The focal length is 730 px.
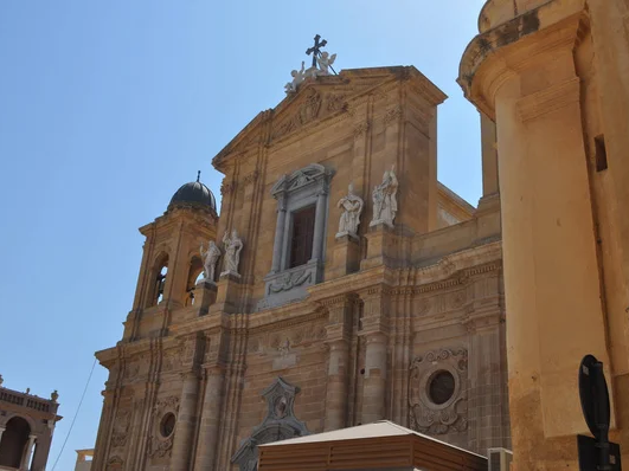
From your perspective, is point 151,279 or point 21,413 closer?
point 151,279

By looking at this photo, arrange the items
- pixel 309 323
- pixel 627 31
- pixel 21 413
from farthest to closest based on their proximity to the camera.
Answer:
pixel 21 413 → pixel 309 323 → pixel 627 31

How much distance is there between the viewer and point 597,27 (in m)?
5.65

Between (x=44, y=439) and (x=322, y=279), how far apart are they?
1030 inches

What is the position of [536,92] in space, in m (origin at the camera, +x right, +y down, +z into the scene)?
(2.11, -1.36, 6.95)

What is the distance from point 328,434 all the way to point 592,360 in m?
4.62

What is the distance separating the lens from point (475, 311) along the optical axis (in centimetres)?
1375

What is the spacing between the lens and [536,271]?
6287 millimetres

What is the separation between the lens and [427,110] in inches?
721

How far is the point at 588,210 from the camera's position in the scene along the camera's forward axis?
6156mm

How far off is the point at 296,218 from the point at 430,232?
470cm

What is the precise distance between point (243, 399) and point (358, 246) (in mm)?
4747

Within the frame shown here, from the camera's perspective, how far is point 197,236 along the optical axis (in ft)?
80.7

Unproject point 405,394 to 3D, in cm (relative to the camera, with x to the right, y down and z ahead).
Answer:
(181, 317, 1452)

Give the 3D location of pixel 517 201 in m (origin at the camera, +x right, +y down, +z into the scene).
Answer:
(1.86, -0.31, 6.70)

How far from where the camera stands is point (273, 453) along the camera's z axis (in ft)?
26.7

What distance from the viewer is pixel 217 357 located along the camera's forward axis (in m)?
18.2

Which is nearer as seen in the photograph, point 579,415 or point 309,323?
point 579,415

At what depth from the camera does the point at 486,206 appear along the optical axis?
14727 mm

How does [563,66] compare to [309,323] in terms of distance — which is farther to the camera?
[309,323]

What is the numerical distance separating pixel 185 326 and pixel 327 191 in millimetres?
5305

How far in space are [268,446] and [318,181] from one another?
37.1 ft

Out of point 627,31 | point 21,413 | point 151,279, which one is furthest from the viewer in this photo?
point 21,413
